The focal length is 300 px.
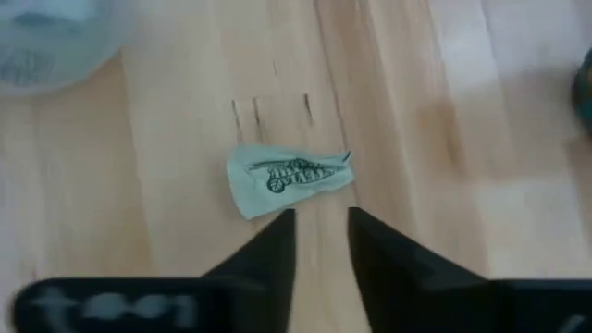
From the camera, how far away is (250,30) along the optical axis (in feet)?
0.481

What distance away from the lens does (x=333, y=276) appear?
0.142 m

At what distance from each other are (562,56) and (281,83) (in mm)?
218

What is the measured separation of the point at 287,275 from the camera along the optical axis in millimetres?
75

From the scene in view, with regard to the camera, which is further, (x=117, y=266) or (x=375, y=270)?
(x=117, y=266)

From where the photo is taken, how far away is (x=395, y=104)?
167 mm

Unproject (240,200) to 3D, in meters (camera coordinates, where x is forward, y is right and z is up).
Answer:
(0.131, -0.025, -0.013)

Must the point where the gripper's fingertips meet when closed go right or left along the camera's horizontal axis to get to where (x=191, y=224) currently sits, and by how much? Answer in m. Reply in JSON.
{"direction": "left", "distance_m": 0.055}

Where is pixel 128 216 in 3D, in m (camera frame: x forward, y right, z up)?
(0.119, -0.068, -0.019)

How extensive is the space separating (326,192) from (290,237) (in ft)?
0.215

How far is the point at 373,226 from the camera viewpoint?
8.8 centimetres

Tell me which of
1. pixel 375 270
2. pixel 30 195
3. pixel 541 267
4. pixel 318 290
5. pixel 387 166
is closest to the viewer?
pixel 375 270

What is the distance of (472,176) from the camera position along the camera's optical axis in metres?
0.176

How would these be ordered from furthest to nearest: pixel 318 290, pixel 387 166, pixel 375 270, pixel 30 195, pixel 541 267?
pixel 541 267
pixel 387 166
pixel 318 290
pixel 30 195
pixel 375 270

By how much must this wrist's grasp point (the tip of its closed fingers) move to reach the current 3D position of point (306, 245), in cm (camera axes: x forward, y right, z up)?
(3.0, -0.6, -1.6)

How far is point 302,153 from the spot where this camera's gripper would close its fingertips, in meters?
0.045

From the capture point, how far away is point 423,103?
0.173m

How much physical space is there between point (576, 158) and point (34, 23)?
0.316m

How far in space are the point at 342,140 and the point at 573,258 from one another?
6.90 inches

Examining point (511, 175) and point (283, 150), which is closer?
point (283, 150)

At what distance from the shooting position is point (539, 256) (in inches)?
7.22

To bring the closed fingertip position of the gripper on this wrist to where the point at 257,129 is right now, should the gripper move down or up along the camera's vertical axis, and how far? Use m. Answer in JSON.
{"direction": "up", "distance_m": 0.038}

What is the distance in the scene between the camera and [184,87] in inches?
5.25

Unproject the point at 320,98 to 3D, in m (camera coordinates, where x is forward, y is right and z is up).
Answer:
(0.153, 0.011, 0.036)

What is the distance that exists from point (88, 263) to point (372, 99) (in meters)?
0.149

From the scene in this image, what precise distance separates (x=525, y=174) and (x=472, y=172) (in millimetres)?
44

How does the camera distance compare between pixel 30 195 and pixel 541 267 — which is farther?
pixel 541 267
